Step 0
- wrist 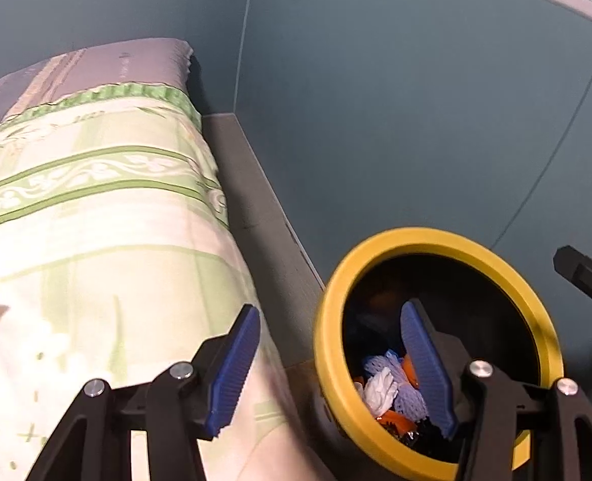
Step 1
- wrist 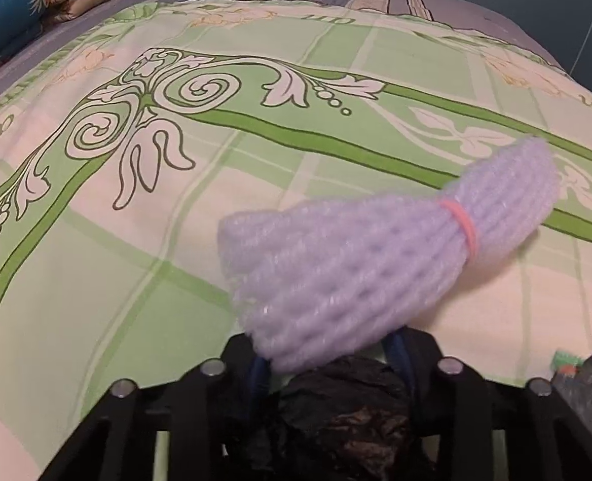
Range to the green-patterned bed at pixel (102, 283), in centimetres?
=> It's 12.3 centimetres away.
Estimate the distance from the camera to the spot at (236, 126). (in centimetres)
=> Depth: 17.8 centimetres.
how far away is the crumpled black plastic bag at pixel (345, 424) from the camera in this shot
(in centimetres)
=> Its depth is about 6.6 centimetres.
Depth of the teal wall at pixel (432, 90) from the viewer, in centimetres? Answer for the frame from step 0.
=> Estimated at 41.3 centimetres.
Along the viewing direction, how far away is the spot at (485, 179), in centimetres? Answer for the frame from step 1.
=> Roughly 10.9 centimetres from the viewpoint.
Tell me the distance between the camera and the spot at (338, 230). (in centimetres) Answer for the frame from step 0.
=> Estimated at 78.2 centimetres.
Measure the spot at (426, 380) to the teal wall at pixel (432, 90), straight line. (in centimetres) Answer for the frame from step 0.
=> It's about 46.5 centimetres.
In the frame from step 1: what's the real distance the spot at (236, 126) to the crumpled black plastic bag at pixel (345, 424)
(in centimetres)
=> Best guess: 16.7 centimetres.
